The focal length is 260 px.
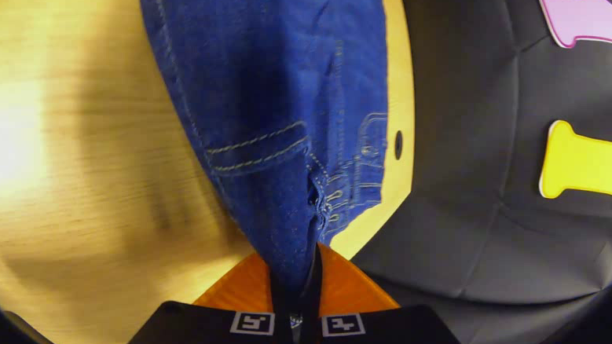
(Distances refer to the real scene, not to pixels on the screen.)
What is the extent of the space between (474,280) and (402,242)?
23.1 centimetres

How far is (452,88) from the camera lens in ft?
1.409

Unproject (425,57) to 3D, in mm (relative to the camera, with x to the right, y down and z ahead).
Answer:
(263, -265, 444)

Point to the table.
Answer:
(42, 166)

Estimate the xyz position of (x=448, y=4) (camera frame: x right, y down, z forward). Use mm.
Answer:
(308, -371, 345)

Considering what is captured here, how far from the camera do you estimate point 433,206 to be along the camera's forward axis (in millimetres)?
545

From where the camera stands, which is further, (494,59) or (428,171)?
(428,171)

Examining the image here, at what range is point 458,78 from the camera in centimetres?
41.1

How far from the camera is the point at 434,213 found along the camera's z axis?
0.543 metres

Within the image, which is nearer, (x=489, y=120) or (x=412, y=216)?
(x=489, y=120)

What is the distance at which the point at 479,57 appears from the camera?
1.177 feet

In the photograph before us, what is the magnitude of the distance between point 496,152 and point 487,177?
2.52 inches

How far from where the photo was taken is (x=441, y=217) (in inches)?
20.84

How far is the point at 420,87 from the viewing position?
1.581ft

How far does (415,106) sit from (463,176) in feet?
0.683

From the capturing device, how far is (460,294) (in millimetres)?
458

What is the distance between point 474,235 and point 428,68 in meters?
0.431
